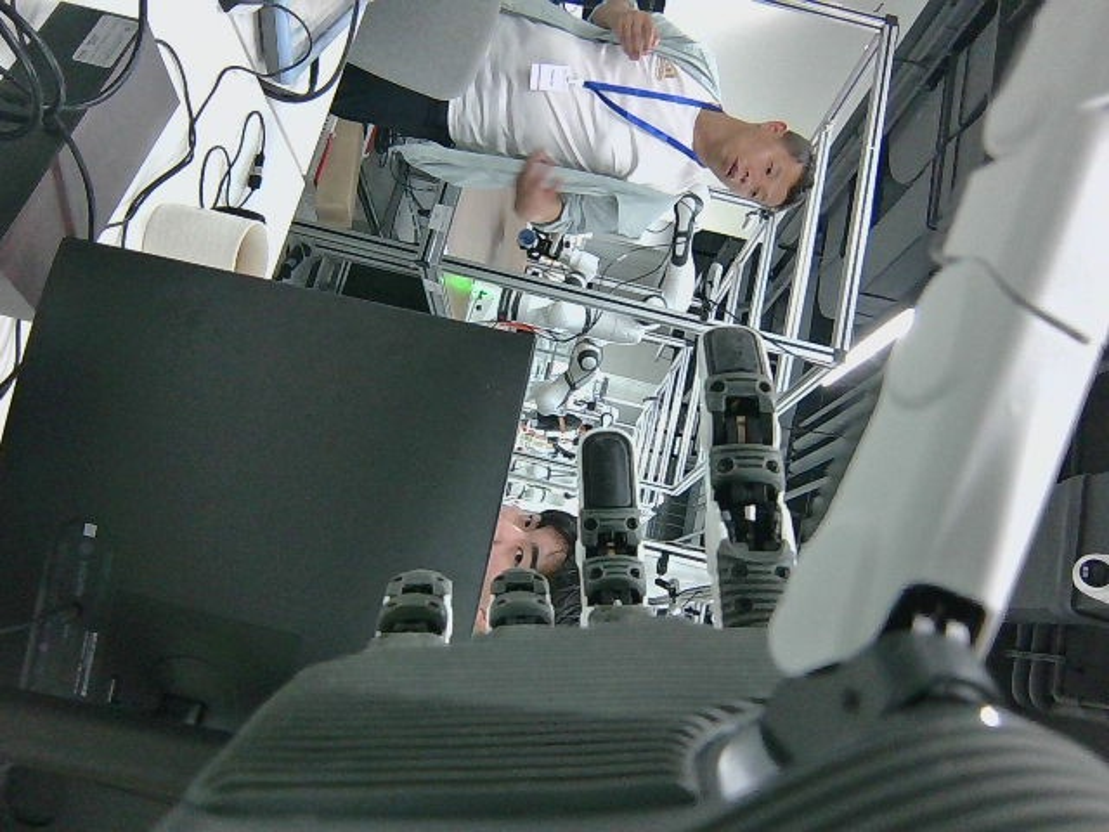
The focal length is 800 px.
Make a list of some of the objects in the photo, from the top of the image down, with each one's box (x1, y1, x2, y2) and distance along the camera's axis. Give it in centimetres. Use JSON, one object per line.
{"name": "black cable", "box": [0, 3, 45, 140], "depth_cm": 50.8}
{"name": "dark grey box", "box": [0, 3, 178, 319], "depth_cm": 51.9}
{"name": "black cable", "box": [198, 111, 267, 208], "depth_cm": 91.2}
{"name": "beige roll", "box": [142, 205, 269, 277], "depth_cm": 78.5}
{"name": "black flat panel", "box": [0, 241, 532, 666], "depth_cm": 49.2}

